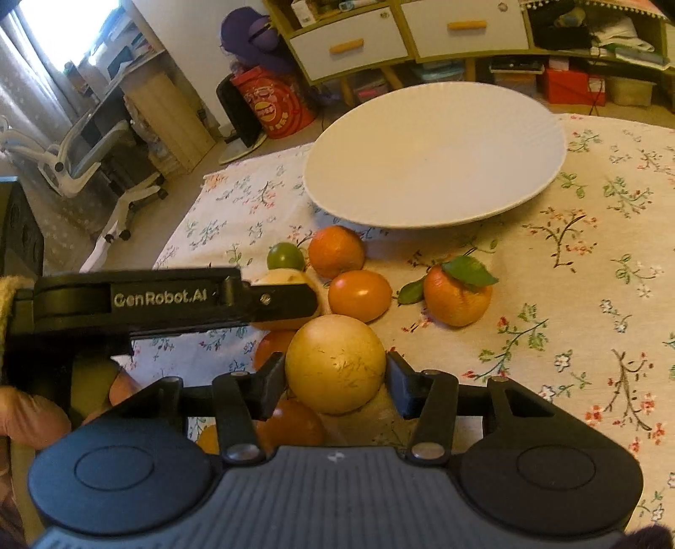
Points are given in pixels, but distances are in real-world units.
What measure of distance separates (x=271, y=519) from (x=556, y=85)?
1158 millimetres

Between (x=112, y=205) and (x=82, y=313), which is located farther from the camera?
(x=112, y=205)

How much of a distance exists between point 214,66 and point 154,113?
0.402 meters

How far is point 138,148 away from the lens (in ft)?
4.814

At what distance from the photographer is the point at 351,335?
0.132m

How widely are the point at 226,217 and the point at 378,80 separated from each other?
0.925 metres

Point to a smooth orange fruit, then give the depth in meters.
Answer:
(358,296), 0.180 meters

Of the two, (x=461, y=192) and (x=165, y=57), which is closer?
(x=461, y=192)

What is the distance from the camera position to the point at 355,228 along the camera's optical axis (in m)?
0.246

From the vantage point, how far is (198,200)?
0.403 meters

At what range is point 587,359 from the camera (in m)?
0.118

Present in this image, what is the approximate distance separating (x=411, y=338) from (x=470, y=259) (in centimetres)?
5.8

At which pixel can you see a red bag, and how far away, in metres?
(275, 106), 1.121 metres

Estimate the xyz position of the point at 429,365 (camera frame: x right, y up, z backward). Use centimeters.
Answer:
(5.2, -4.3, -16.2)

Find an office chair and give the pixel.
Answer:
[76,156]

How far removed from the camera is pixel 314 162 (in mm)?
252

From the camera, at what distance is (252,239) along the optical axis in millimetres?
279

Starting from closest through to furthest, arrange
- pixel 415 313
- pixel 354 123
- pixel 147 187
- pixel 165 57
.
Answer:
pixel 415 313, pixel 354 123, pixel 165 57, pixel 147 187

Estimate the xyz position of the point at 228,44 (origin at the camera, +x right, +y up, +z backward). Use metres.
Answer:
(-0.384, 0.880, -0.838)

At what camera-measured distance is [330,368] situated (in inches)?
4.93

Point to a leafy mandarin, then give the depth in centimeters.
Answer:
(457, 296), 15.1 centimeters
